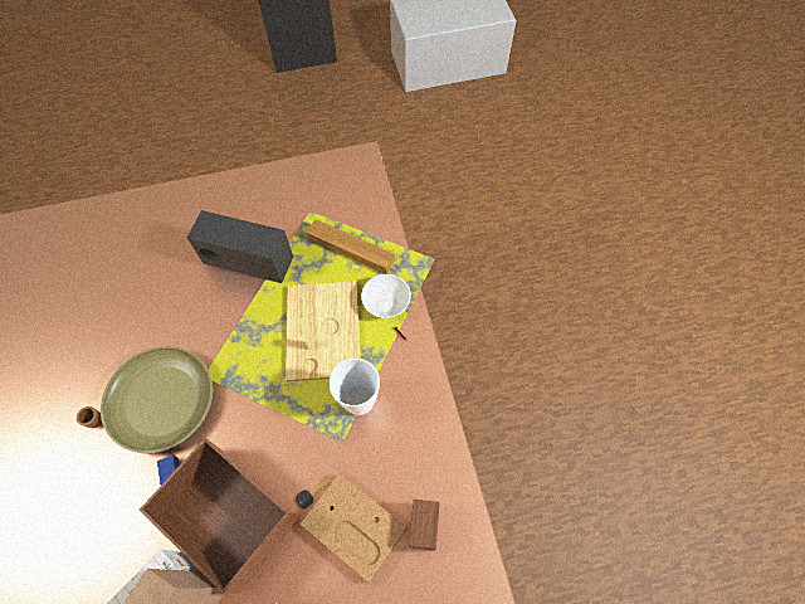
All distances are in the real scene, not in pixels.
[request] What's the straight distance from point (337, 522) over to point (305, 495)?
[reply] 6.8 cm
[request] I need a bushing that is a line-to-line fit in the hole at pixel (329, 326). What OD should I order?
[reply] 3.3 cm
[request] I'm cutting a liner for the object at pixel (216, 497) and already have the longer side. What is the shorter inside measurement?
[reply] 11.5 cm
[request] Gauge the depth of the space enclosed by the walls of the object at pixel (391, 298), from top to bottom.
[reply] 2.5 cm
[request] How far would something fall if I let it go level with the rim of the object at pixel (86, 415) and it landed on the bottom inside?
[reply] 2.4 cm
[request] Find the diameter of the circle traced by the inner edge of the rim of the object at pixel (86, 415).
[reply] 2.3 cm
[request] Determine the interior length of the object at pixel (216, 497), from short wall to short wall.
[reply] 15.6 cm
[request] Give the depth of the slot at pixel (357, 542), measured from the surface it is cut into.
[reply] 0.4 cm
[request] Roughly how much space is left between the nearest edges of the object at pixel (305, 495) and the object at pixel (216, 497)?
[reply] 1.2 cm
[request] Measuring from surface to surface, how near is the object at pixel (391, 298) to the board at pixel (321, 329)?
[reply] 1.7 cm
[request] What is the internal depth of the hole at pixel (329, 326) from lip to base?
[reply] 0.5 cm
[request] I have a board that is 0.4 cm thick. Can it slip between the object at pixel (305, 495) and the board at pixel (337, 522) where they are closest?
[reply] yes
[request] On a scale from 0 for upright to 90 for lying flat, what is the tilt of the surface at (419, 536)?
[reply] 90°
